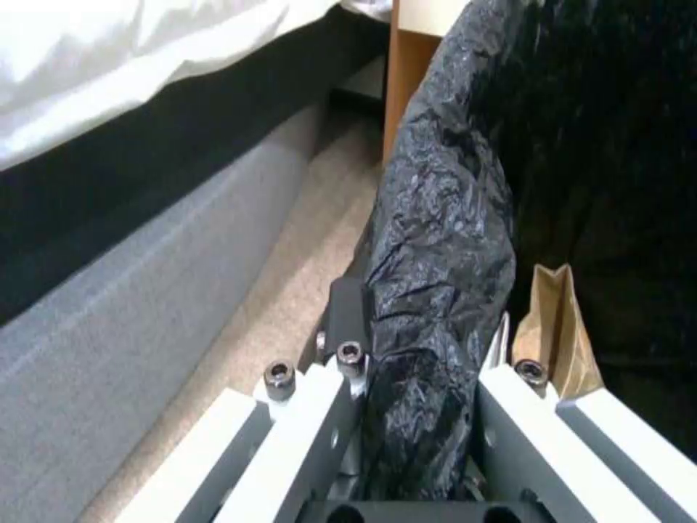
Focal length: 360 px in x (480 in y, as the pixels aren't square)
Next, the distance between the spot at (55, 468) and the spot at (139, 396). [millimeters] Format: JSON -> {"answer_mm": 93}
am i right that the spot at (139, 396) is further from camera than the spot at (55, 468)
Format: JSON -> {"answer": true}
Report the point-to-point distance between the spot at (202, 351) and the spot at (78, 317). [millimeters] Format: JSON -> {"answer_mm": 198}
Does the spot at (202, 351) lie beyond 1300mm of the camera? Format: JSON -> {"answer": false}
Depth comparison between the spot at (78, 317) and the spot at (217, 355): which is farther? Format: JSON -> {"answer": "spot at (217, 355)"}
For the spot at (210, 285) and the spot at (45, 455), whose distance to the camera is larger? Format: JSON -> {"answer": "spot at (210, 285)"}
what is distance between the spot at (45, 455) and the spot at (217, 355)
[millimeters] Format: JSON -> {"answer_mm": 222}
